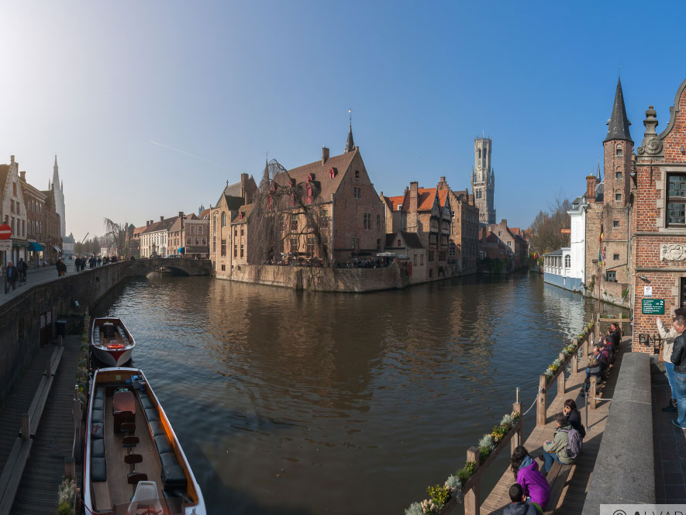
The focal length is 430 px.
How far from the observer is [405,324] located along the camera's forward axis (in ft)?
90.2

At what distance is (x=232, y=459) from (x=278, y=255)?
39077 mm

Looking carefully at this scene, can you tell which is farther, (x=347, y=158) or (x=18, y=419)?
(x=347, y=158)

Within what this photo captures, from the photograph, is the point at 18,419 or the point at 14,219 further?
the point at 14,219

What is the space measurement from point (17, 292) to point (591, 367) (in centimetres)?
2192

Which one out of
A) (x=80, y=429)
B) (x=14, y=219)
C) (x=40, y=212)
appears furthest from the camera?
(x=40, y=212)

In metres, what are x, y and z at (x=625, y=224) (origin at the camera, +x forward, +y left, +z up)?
(40.86, -26.56, 3.07)

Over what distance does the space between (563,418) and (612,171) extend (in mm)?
43525

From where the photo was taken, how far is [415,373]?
17099 mm

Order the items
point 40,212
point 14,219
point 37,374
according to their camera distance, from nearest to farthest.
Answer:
point 37,374
point 14,219
point 40,212

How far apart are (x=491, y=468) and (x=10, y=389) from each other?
1460 cm

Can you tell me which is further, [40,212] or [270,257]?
[40,212]

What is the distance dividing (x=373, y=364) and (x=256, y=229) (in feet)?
88.4

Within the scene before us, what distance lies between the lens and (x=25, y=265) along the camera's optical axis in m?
24.2

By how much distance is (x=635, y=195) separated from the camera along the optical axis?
43.0 feet

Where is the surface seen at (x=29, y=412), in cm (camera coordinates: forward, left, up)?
(1209, 906, -447)

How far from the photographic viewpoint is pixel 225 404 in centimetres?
1388

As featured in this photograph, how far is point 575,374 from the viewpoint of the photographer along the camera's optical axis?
47.9 ft

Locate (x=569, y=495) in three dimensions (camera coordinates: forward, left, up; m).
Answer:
(7.16, -3.77, -3.98)

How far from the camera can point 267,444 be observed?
440 inches

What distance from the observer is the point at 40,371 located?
637 inches

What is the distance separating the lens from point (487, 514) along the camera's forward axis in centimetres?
722

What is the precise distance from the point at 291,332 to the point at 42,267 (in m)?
37.4
